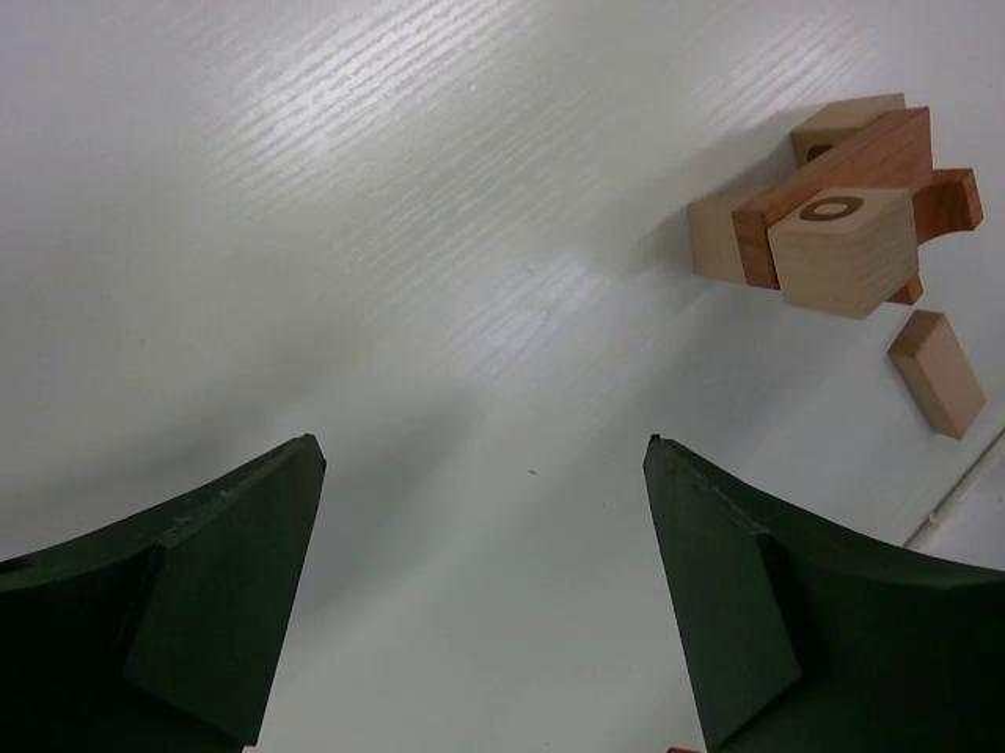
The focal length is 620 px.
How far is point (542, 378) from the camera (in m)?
0.23
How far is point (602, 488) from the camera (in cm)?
25.8
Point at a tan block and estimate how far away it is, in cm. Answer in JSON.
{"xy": [845, 247], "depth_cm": 18.0}
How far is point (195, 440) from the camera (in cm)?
17.8
